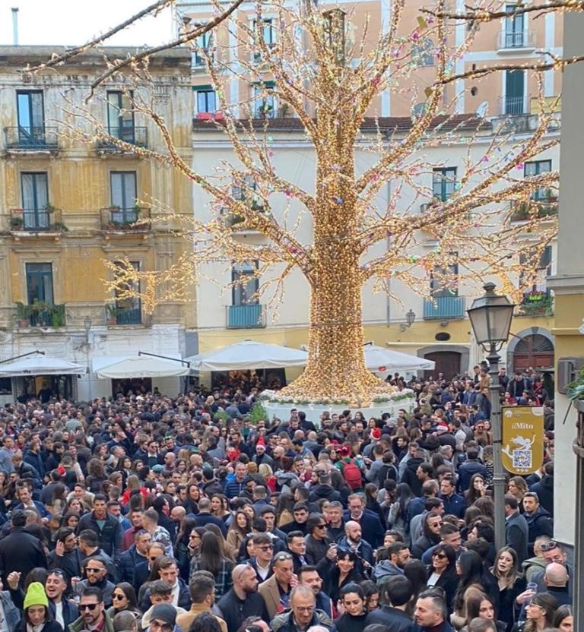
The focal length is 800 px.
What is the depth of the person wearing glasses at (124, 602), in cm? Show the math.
Endpoints: (127, 582), (112, 618)
Real span ~ 27.2 cm
Span in pixels = sqrt((127 - 112)**2 + (618 - 582)**2) = 39 px
Distance = focal length * real span / span in pixels = 800 * 27.2 / 39 = 557.9 cm
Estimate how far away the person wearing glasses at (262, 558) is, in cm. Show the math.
Endpoints: (265, 533), (259, 583)
Real span ~ 39.9 cm
Span in pixels = sqrt((265 - 259)**2 + (583 - 533)**2) = 50 px
Distance = focal length * real span / span in pixels = 800 * 39.9 / 50 = 638.4 cm
